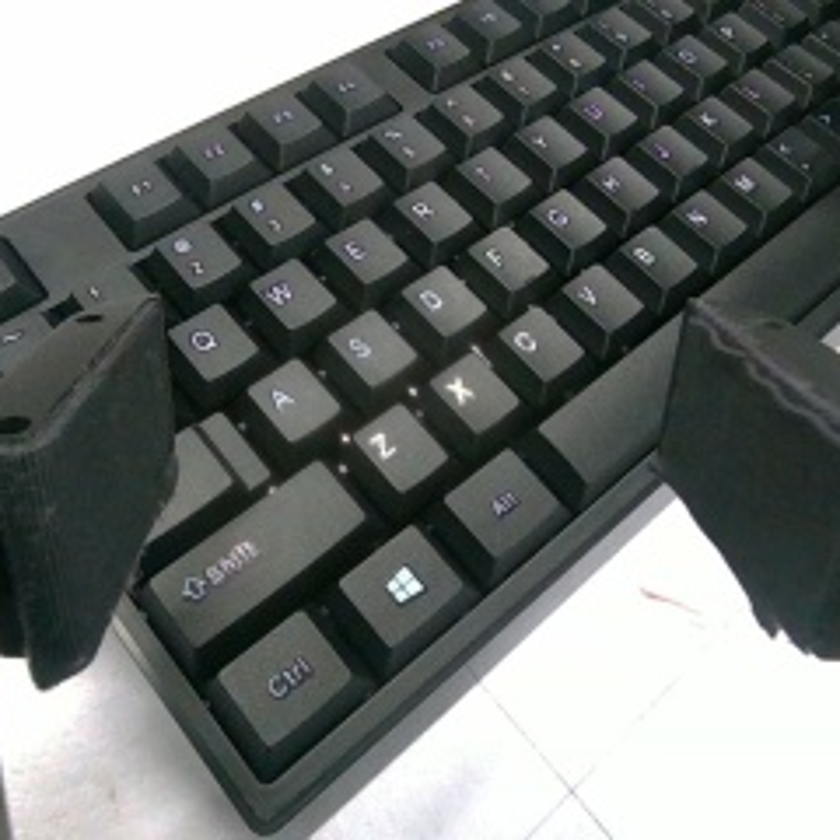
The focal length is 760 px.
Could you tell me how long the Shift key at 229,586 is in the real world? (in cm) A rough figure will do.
4
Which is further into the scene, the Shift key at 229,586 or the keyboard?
keyboard
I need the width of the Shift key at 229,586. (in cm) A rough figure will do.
2
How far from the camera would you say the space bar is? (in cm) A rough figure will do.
14
